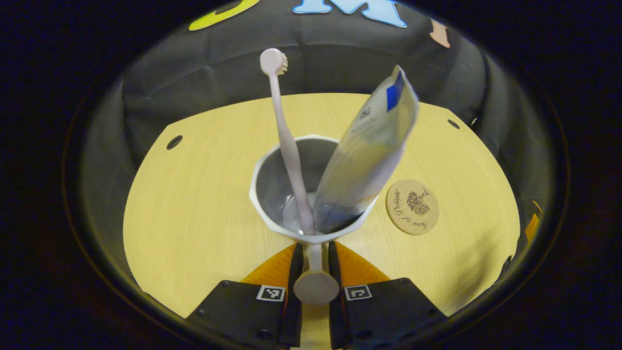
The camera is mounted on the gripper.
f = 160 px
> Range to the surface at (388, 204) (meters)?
0.187 meters.
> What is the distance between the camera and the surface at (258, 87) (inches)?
16.8 inches.
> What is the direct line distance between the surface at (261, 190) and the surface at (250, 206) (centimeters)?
10.3 centimeters.
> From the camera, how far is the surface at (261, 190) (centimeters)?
10.2 centimeters.
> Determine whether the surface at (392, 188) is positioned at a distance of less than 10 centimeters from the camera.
No.
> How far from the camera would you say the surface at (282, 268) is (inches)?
3.6 inches.
